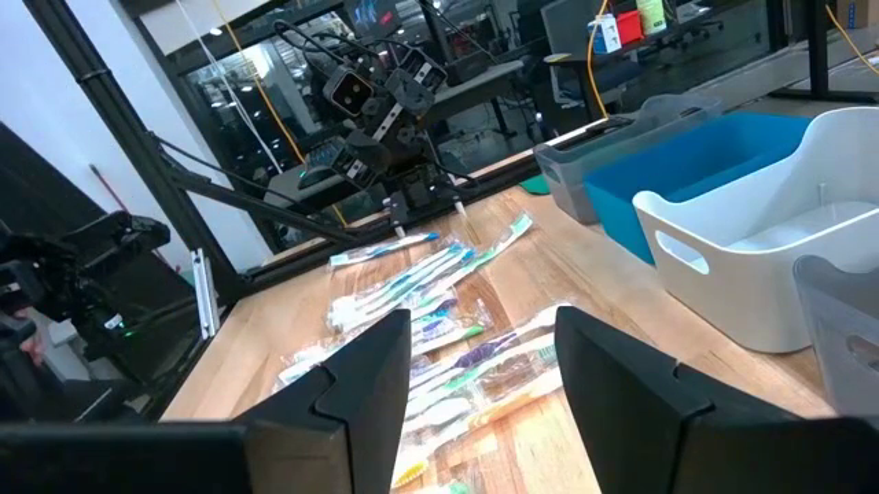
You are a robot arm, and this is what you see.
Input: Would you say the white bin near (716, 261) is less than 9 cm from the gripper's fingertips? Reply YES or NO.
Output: NO
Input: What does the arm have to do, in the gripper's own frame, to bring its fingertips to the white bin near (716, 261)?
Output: right 15.1 cm / down 4.6 cm / forward 15.2 cm
